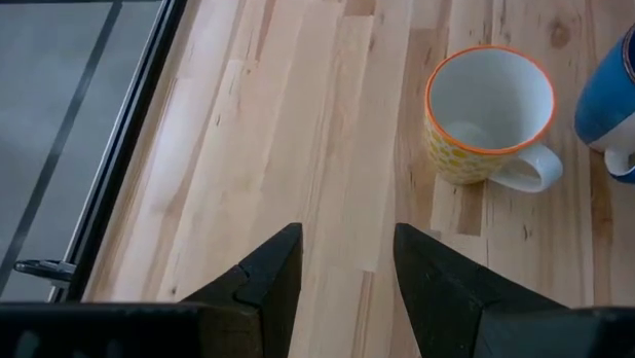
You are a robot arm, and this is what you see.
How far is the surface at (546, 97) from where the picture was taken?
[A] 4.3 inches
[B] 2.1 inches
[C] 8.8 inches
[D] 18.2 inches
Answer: [C] 8.8 inches
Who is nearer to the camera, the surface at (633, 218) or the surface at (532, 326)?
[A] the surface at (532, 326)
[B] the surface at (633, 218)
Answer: [A] the surface at (532, 326)
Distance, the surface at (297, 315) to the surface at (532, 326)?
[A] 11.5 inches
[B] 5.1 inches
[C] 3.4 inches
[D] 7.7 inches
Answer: [A] 11.5 inches
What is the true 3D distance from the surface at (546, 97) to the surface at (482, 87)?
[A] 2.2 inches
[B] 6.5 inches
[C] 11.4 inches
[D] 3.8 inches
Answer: [A] 2.2 inches
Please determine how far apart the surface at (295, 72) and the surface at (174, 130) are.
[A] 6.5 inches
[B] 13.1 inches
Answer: [A] 6.5 inches
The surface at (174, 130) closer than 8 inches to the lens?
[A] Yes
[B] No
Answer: [B] No
